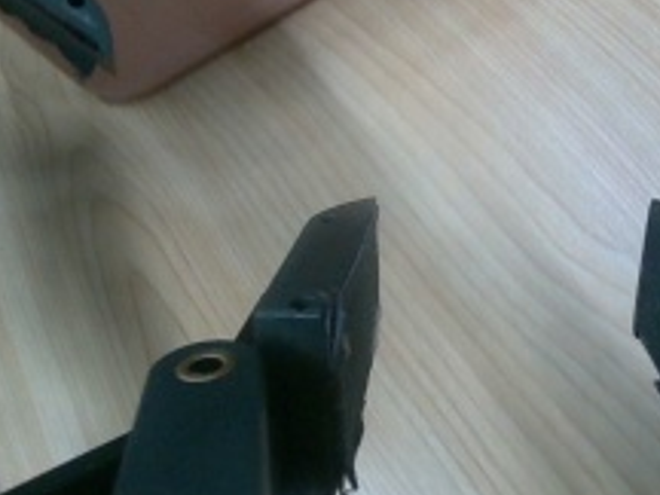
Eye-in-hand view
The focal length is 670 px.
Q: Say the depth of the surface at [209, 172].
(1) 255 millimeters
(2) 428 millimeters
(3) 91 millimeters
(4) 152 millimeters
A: (1) 255 millimeters
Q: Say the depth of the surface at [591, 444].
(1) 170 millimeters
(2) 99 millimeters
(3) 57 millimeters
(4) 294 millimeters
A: (1) 170 millimeters
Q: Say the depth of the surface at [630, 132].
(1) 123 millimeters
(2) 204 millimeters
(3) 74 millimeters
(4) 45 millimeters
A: (2) 204 millimeters
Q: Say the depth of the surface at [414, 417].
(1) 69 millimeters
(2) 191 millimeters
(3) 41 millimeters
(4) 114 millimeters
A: (2) 191 millimeters
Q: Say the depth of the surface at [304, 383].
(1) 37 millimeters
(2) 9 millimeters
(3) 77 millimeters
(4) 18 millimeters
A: (3) 77 millimeters
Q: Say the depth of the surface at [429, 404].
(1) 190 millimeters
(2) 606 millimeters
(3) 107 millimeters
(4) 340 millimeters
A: (1) 190 millimeters
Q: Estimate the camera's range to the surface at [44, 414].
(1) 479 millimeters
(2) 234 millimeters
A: (2) 234 millimeters
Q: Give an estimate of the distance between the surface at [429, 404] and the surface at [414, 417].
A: 6 millimeters
